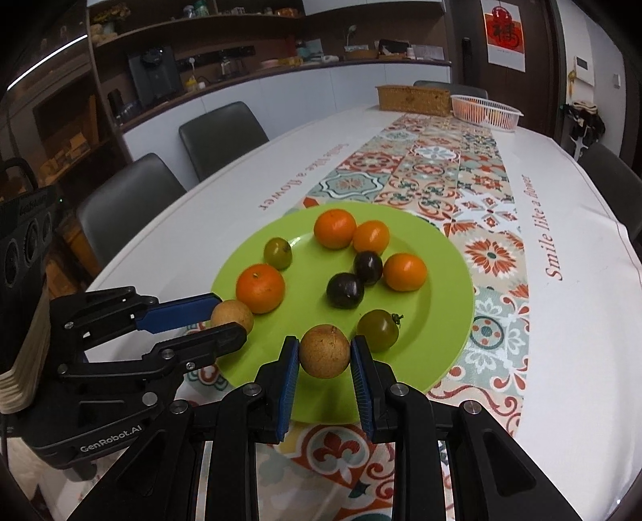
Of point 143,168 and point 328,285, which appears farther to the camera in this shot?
point 143,168

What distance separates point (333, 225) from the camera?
22.0 centimetres

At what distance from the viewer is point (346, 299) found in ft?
0.585

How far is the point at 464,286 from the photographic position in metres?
0.167

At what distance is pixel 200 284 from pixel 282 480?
209 millimetres

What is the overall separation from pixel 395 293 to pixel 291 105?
1480 millimetres

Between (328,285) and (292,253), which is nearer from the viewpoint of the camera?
(328,285)

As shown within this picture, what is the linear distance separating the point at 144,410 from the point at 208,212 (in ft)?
1.183

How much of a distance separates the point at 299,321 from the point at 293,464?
10.8 cm

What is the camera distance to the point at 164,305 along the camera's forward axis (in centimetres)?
13.1

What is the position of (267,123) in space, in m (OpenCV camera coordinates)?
(-0.306, -0.822, 1.123)

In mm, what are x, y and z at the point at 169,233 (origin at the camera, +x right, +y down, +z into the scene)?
(-258, -71, 349)

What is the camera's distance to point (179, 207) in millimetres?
415

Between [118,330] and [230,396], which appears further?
[118,330]

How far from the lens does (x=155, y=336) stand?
0.678 ft

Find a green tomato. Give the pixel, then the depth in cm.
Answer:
(377,331), 15.1 cm

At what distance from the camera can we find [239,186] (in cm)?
41.3

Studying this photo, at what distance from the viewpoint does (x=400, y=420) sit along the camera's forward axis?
6.8 cm
